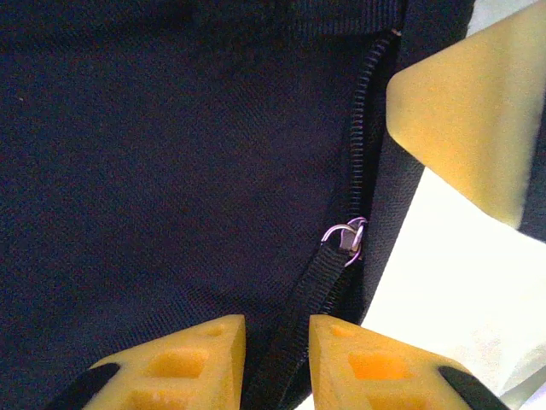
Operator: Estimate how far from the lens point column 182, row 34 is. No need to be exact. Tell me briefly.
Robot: The depth is 0.10 metres.
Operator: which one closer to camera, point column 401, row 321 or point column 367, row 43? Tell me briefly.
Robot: Point column 367, row 43 is in front.
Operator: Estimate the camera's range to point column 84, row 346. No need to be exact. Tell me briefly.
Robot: Depth: 0.11 metres.
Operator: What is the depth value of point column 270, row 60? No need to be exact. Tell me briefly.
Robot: Point column 270, row 60 sits about 0.11 metres away.
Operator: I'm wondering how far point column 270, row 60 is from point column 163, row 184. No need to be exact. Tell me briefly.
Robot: Best guess: 0.05 metres.
